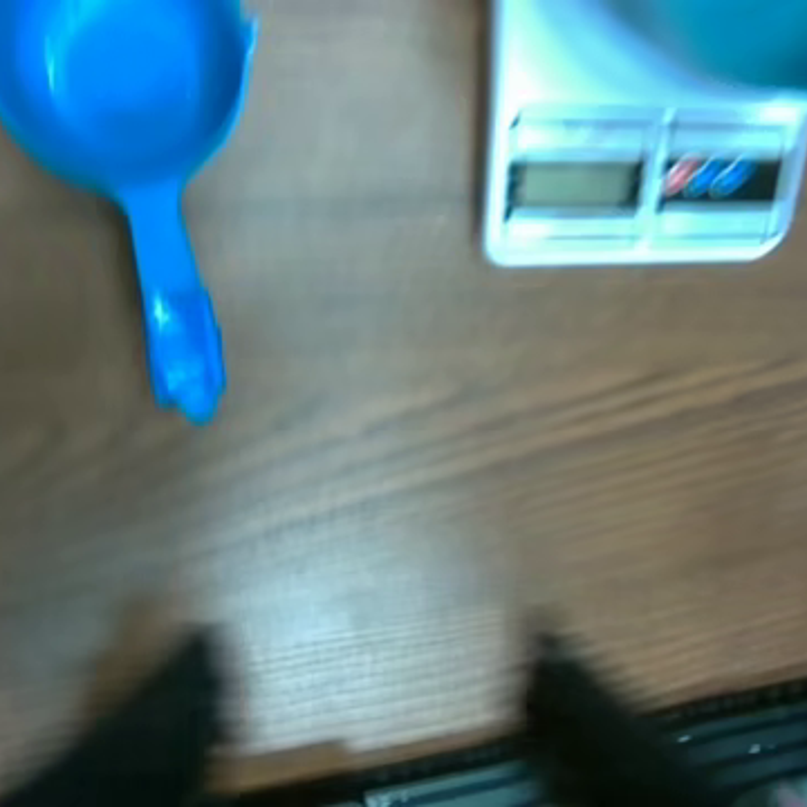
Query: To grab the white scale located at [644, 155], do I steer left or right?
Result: right
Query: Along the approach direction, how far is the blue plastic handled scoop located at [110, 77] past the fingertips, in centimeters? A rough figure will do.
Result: 23
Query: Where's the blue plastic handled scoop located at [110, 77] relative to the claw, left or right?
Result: left
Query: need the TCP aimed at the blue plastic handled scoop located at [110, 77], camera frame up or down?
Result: up
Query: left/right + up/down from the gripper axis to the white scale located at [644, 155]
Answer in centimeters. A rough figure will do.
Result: 11 right and 3 up
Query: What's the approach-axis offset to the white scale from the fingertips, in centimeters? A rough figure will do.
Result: 27
